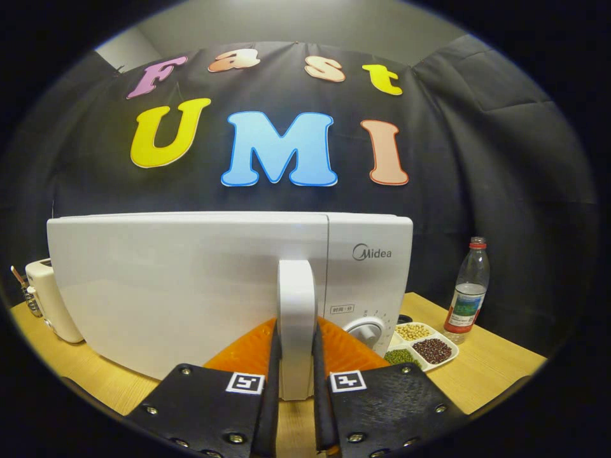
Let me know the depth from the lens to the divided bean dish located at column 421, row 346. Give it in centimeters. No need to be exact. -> 24
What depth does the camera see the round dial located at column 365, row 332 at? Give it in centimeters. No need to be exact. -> 13
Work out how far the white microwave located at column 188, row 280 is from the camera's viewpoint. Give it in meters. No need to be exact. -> 0.12
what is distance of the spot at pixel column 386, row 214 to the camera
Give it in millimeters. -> 630
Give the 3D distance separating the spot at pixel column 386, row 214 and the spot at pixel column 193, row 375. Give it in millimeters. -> 662
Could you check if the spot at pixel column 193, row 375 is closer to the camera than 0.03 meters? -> no
